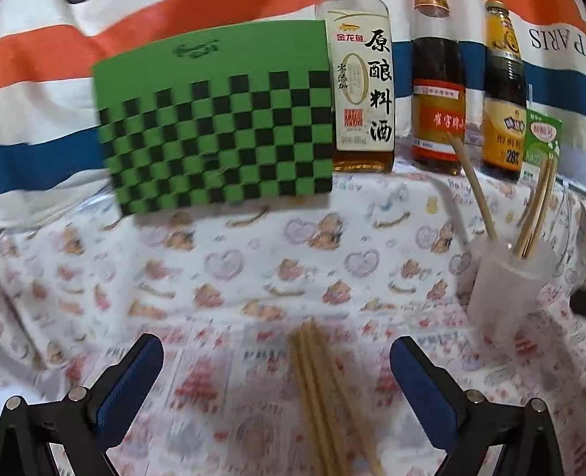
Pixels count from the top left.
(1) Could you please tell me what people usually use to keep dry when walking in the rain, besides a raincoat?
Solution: An umbrella
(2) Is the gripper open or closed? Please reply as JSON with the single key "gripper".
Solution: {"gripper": "open"}
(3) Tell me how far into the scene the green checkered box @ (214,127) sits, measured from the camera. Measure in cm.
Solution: 16.7cm
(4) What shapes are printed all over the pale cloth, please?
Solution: Small hearts
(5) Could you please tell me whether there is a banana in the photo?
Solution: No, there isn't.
